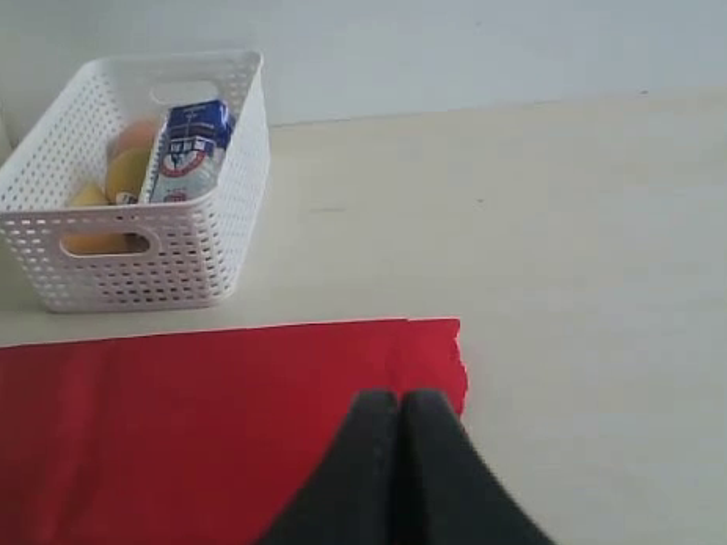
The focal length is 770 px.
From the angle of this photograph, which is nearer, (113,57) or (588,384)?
(588,384)

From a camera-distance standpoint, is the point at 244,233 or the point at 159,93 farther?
the point at 159,93

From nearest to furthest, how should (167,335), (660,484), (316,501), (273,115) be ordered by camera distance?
(316,501) → (660,484) → (167,335) → (273,115)

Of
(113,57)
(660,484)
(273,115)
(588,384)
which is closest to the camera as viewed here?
(660,484)

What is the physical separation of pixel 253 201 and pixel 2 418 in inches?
8.41

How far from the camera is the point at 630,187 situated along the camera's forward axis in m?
0.560

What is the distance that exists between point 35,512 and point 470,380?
9.00 inches

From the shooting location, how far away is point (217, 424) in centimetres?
42.0

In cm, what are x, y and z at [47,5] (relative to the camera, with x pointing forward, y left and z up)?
(61.9, 25.0, 21.2)

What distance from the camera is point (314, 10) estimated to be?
2.025 ft

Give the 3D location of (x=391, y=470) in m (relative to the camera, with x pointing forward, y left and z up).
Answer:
(0.094, -0.003, -0.024)

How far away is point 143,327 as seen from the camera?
1.632 feet

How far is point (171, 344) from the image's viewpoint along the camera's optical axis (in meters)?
0.469

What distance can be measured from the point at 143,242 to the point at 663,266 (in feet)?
1.072

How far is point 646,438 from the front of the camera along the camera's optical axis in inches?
15.49

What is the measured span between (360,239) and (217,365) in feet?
0.472

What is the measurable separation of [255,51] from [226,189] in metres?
0.164

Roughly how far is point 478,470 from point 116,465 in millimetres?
352

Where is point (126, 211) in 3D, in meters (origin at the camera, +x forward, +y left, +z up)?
(0.453, 0.136, 0.036)

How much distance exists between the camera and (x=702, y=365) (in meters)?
0.426

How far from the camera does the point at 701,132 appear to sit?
60.7 cm

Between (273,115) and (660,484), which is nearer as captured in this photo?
(660,484)

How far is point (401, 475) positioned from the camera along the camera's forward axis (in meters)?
0.099
